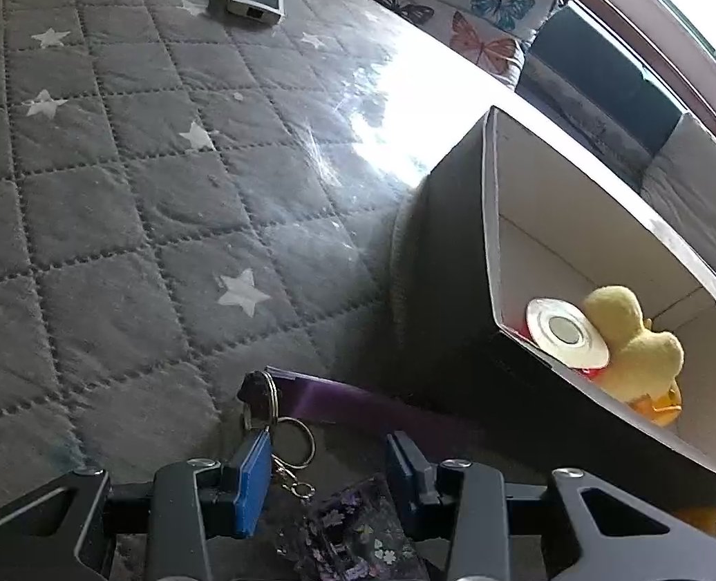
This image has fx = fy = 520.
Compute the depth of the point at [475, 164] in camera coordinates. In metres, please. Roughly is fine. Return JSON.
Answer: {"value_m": 0.26}
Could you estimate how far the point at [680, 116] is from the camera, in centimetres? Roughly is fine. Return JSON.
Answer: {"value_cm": 169}
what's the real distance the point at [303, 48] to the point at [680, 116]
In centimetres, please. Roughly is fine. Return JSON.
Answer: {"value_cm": 195}
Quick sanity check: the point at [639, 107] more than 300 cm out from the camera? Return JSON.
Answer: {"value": false}
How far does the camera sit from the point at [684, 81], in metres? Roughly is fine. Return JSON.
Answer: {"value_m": 1.87}
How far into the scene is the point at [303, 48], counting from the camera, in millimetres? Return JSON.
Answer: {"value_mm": 371}
